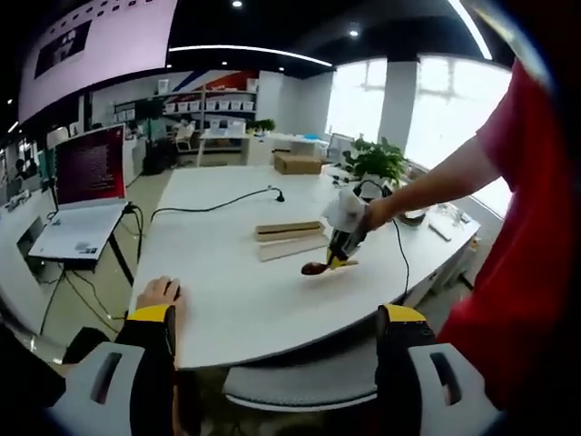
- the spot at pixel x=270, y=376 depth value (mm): 252
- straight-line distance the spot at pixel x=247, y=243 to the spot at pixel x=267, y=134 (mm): 3305
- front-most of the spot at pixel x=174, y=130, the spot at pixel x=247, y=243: spot at pixel x=247, y=243
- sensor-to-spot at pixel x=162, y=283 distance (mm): 329
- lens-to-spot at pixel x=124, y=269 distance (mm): 638
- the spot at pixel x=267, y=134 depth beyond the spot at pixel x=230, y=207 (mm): 2652
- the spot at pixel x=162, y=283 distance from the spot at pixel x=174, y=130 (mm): 4953
